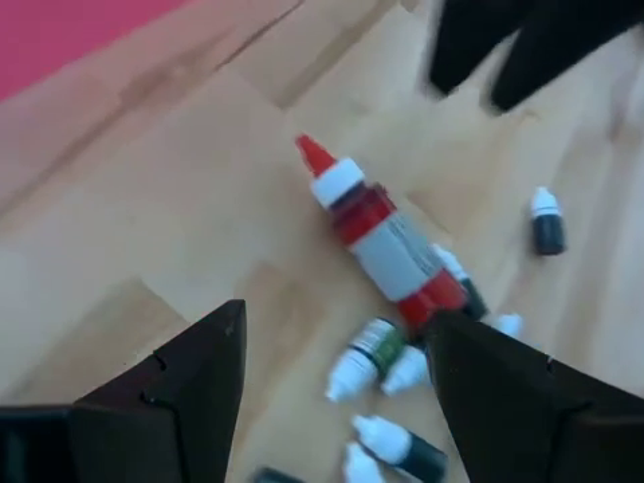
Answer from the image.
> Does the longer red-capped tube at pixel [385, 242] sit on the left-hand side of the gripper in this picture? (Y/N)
N
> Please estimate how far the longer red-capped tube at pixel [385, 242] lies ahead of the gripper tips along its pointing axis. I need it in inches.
Looks like 4.1 inches.
